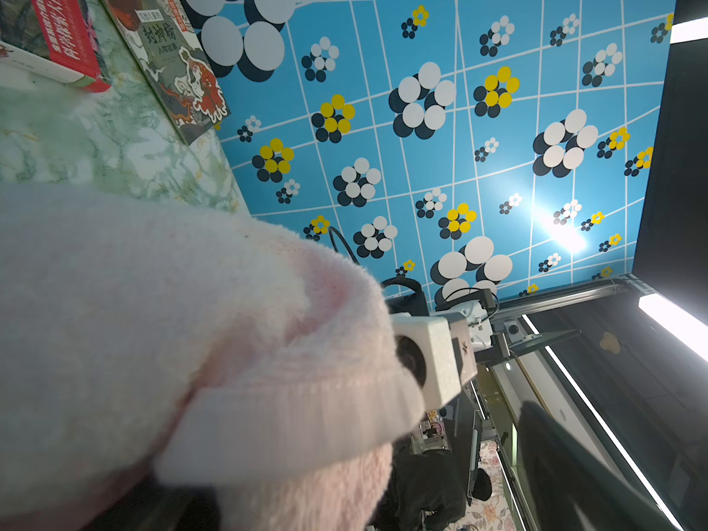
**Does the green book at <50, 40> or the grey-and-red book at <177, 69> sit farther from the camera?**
The grey-and-red book

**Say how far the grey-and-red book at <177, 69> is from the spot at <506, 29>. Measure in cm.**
About 61 cm

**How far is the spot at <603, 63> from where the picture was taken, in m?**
About 0.57 m

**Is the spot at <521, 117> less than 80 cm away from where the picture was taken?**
Yes

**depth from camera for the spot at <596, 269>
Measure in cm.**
About 80 cm

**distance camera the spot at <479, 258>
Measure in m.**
About 0.79 m

